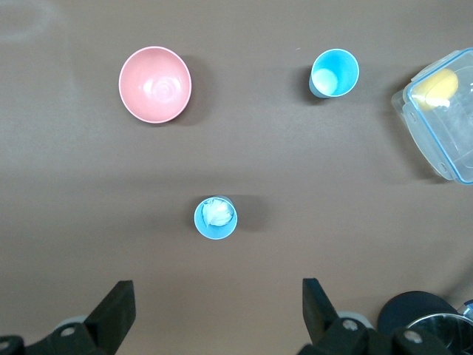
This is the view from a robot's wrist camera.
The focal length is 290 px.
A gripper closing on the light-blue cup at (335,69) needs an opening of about 9 cm.
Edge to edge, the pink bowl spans 13 cm.
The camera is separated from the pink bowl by 55 cm.
